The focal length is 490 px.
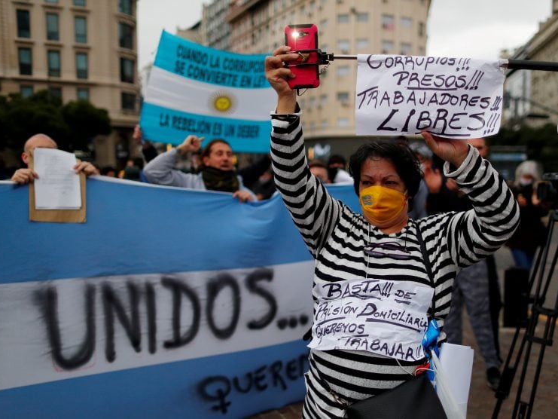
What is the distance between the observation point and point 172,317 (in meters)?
3.05

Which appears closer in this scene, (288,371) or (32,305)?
(32,305)

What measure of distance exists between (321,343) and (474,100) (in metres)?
1.03

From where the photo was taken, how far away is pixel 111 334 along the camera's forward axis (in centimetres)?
287

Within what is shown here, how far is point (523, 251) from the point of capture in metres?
5.28

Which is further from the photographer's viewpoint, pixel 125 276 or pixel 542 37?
pixel 542 37

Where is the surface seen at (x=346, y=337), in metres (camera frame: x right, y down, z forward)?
(0.23, 0.44, 1.67)

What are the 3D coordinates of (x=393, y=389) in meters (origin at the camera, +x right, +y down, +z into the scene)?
(0.38, 0.59, 1.60)

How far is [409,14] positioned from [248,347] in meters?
48.1

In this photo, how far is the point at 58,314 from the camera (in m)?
2.72

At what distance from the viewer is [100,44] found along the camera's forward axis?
152 feet

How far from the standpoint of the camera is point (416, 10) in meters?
46.0

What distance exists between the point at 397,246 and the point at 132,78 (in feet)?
169

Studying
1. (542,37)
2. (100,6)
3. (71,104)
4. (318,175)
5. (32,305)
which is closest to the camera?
(32,305)

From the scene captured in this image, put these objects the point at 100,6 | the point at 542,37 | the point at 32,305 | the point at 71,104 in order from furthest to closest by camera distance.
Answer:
the point at 542,37, the point at 100,6, the point at 71,104, the point at 32,305

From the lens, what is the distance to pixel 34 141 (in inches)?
114

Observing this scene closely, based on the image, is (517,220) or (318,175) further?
(318,175)

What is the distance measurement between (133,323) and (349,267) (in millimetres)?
1716

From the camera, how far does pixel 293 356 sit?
352cm

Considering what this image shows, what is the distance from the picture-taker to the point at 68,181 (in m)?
2.74

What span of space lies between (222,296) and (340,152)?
42.5m

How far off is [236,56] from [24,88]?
4676 centimetres

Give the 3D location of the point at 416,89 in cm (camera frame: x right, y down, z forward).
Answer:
(49, -43, 175)
